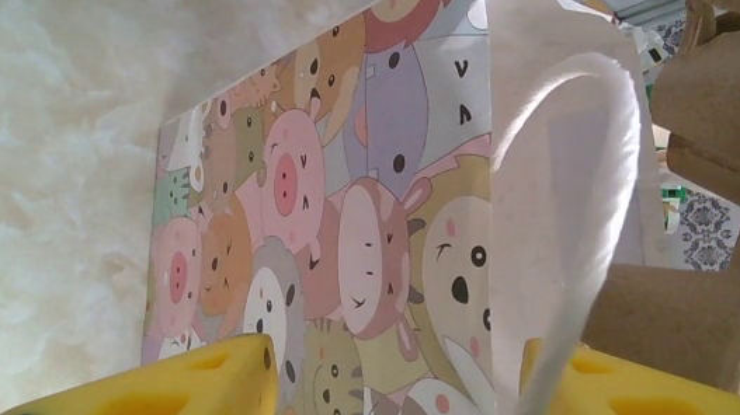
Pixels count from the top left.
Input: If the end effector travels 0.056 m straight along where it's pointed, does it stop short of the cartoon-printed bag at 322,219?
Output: yes
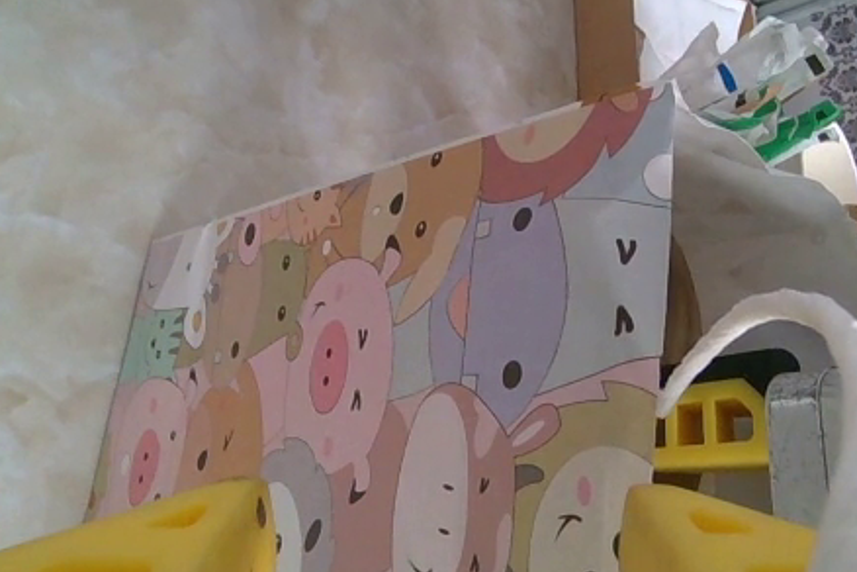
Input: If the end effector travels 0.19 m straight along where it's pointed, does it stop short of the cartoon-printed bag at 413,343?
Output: no
